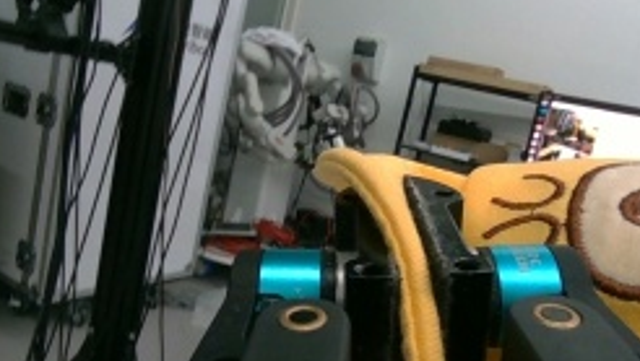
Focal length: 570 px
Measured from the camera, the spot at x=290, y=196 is 3.44 m away.
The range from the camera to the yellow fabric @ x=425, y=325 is 0.08 m.
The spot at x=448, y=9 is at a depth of 3.28 m.
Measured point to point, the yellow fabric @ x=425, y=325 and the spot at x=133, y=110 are 1.26 m apart.
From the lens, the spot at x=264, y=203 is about 3.10 m away.
